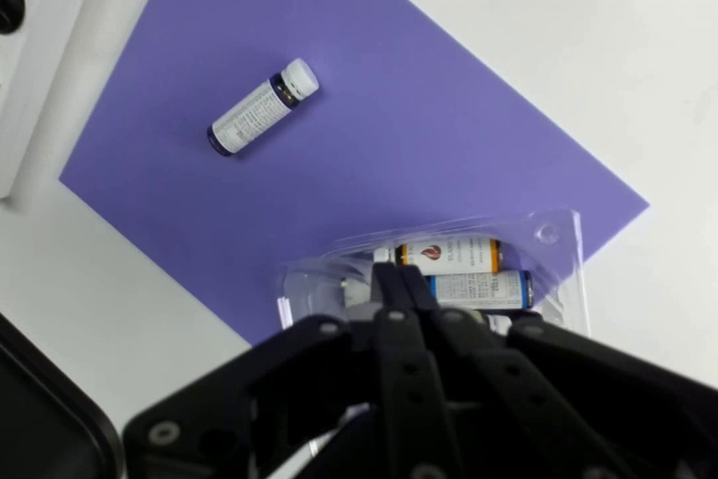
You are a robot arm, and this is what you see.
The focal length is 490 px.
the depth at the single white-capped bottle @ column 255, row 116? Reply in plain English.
The range from the camera to the single white-capped bottle @ column 255, row 116 is 31.0 cm.
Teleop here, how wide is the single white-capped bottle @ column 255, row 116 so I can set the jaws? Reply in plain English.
A gripper closing on the single white-capped bottle @ column 255, row 116 needs an opening of about 2.4 cm.
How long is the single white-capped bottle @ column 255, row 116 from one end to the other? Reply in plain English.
Measured along its longest side, the single white-capped bottle @ column 255, row 116 is about 8.1 cm.
